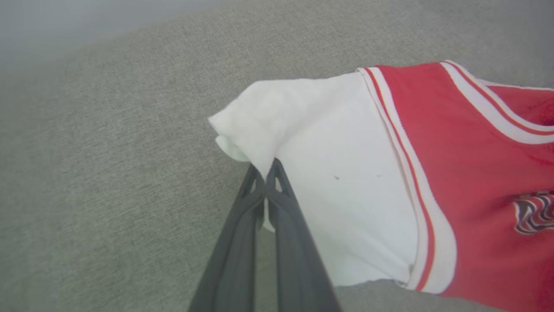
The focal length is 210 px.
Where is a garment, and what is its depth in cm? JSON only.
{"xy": [462, 148], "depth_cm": 15.2}
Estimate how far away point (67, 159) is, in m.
0.138
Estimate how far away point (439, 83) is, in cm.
17.3
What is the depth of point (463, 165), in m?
0.148
